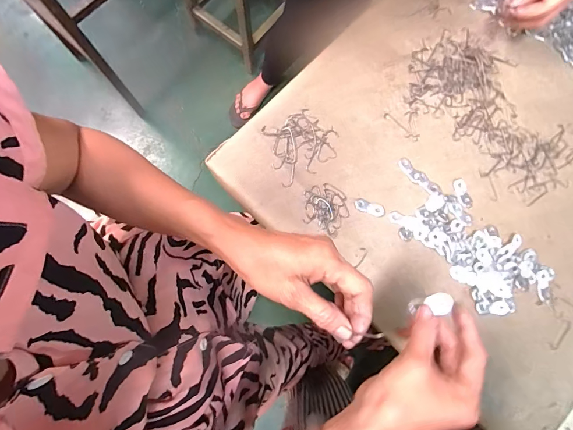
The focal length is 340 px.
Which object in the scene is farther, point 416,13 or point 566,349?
point 416,13

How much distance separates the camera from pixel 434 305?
0.31 meters

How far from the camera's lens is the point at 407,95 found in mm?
481

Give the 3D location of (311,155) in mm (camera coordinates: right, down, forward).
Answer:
(34, -81, 457)

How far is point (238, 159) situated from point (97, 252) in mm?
225

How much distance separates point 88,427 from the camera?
24.4 centimetres

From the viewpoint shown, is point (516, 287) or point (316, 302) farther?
point (516, 287)

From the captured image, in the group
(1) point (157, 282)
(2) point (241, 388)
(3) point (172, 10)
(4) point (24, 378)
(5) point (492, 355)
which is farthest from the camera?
(3) point (172, 10)

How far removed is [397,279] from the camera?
0.43 metres

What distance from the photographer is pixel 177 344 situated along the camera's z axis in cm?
35.8

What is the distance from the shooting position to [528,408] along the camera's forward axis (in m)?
0.40

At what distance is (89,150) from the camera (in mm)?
307

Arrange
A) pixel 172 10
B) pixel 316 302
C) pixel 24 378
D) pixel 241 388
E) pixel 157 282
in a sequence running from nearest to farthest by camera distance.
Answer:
pixel 24 378 → pixel 316 302 → pixel 157 282 → pixel 241 388 → pixel 172 10

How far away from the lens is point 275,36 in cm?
123.8

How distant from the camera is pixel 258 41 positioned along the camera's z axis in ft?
4.04

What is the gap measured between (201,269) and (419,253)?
0.929 ft

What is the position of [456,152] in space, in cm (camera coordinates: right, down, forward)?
(23.1, -8.5, 46.6)

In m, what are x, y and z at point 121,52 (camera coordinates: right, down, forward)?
(-0.677, -0.666, 1.348)

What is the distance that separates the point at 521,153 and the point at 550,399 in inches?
12.01

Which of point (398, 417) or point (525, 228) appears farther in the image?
point (525, 228)

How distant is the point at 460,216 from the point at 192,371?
37.5 cm

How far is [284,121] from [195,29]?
3.729ft

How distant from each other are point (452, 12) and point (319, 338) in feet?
2.45
